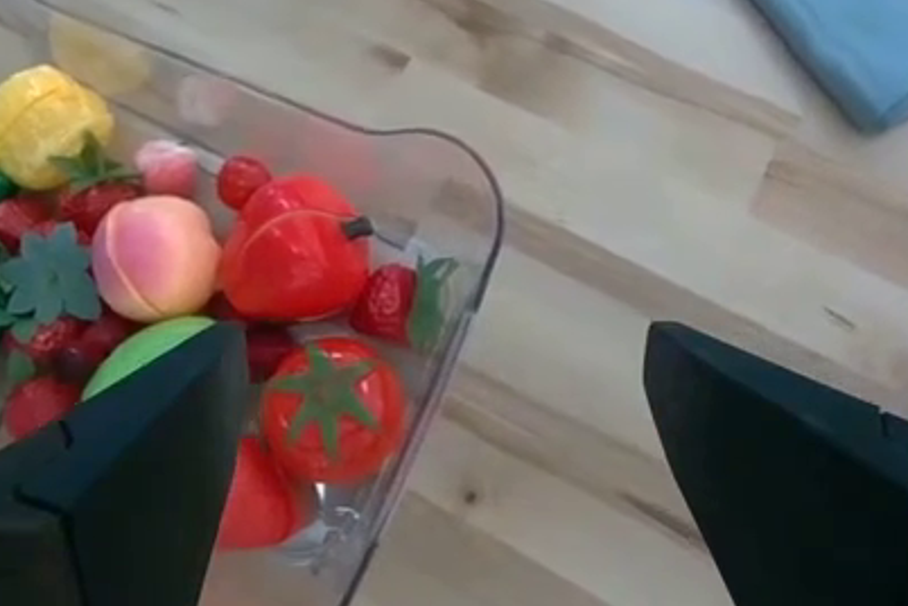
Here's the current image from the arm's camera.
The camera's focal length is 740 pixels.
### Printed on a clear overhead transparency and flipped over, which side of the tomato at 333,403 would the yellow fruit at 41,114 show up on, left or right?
Right

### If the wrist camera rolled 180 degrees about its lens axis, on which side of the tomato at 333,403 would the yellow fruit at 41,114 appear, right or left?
Right

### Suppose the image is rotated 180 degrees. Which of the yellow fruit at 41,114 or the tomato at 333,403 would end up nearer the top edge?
The tomato

